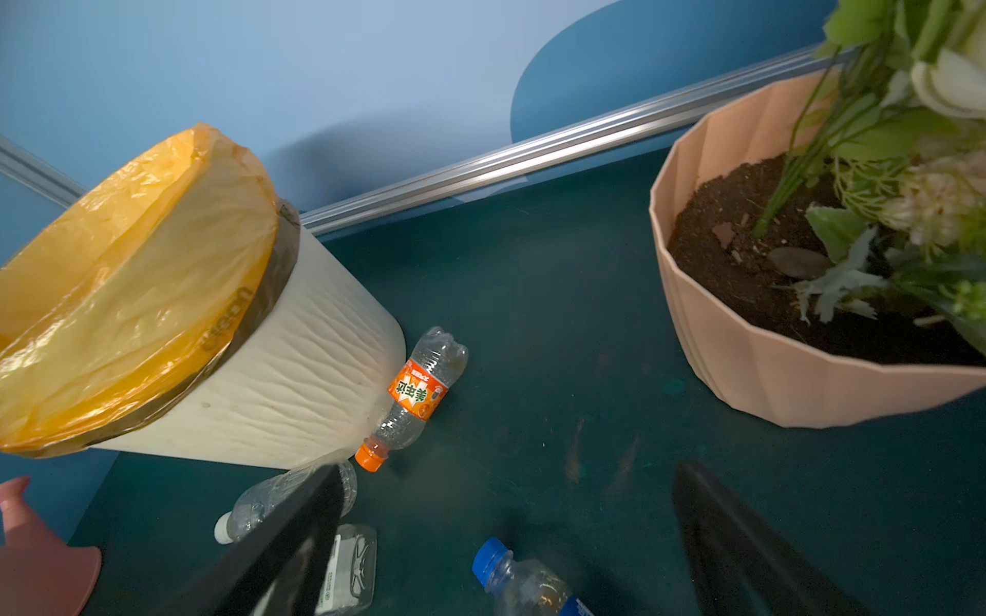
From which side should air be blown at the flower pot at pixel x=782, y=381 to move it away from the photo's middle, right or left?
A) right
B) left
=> B)
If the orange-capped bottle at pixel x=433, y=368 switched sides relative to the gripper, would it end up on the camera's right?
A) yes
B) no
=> A)
